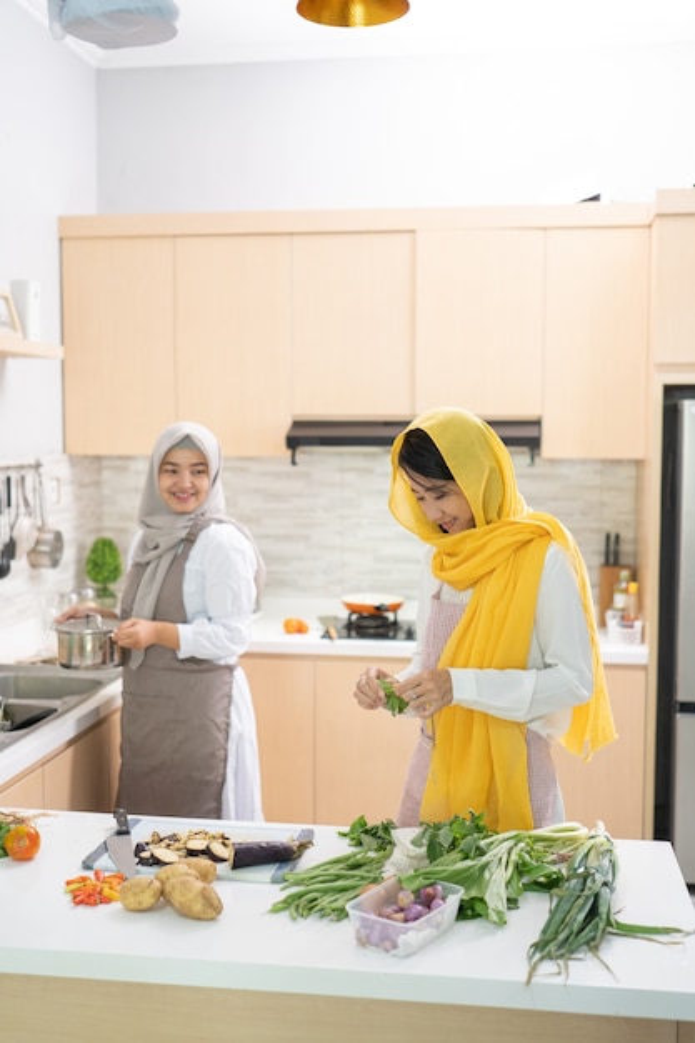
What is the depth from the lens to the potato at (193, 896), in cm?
171.1
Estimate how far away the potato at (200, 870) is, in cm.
184.0
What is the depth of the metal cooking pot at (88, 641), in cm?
296.1
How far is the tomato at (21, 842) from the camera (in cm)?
195.6
